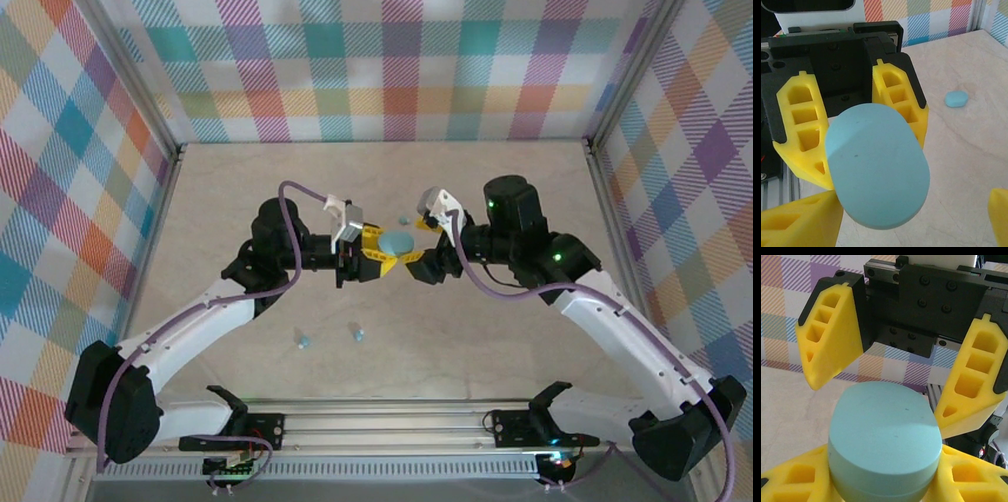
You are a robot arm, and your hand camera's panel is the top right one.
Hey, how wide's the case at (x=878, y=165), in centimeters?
approximately 3.9 cm
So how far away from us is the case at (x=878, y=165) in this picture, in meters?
approximately 0.083 m
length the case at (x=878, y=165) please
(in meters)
approximately 0.058 m
